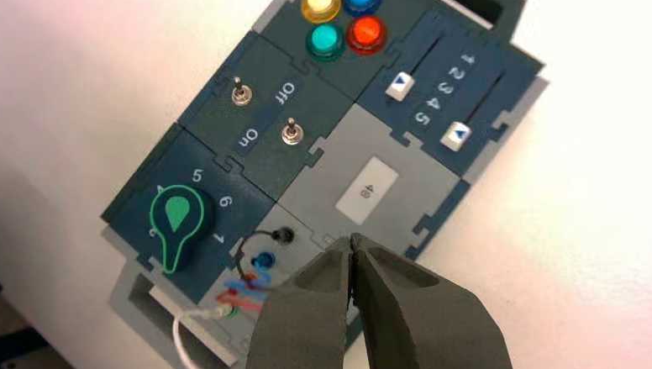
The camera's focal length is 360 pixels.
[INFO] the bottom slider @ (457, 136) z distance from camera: 0.252 m
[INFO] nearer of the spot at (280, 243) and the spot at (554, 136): The spot at (280, 243)
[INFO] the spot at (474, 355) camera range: 0.070 m
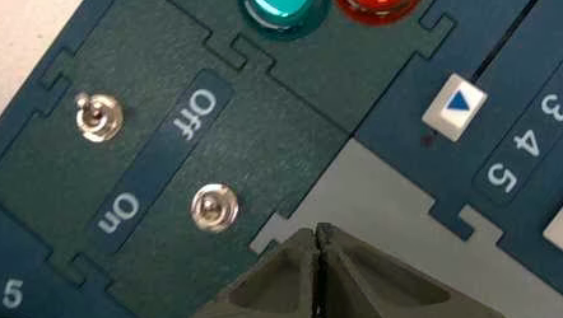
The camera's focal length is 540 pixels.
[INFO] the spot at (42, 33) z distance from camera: 0.292 m
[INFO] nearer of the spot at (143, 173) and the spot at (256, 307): The spot at (256, 307)
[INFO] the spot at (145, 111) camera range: 0.197 m
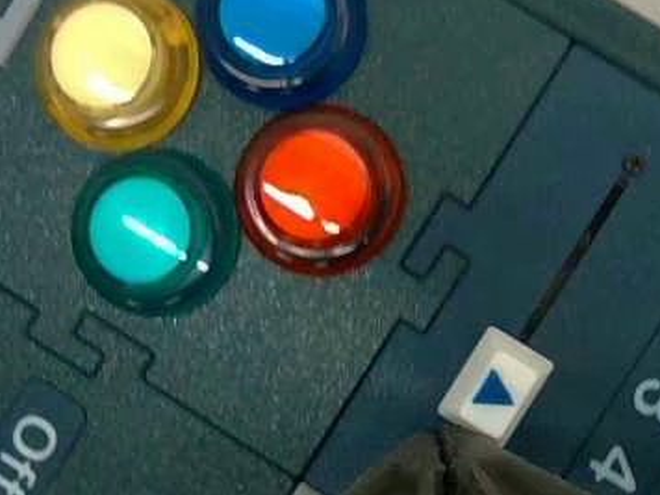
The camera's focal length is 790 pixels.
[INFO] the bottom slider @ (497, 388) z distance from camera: 0.145 m
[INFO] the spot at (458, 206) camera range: 0.150 m
